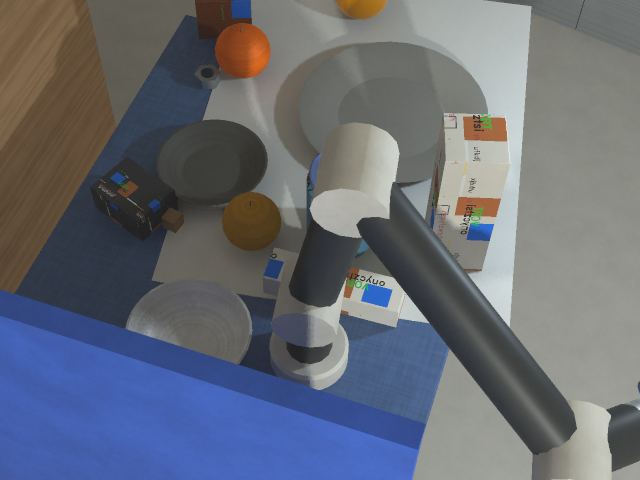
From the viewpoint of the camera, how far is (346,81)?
1.414 m

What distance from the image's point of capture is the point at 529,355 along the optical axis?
0.880m

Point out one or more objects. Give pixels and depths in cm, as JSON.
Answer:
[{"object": "box", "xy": [133, 198], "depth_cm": 124.3}, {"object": "bowl", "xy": [195, 318], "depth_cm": 119.1}]

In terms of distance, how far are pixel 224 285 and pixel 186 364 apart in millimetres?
480

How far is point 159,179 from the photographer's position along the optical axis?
4.137 feet

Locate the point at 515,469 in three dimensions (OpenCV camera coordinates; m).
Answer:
(0.367, 0.431, 1.851)

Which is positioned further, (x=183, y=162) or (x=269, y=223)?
(x=183, y=162)

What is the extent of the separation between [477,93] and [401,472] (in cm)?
80.2

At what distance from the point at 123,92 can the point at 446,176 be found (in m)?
1.468

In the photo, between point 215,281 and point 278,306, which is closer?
point 278,306

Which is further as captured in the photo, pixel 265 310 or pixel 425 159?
pixel 425 159

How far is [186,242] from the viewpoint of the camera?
125.9 cm

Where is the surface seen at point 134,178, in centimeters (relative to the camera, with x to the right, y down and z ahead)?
(-23.7, -7.9, 126.1)

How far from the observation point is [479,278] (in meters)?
1.234

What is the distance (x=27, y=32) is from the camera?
1.423 metres

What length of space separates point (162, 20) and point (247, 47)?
1.242 metres

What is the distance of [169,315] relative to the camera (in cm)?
118.5

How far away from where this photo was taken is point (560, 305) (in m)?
2.059
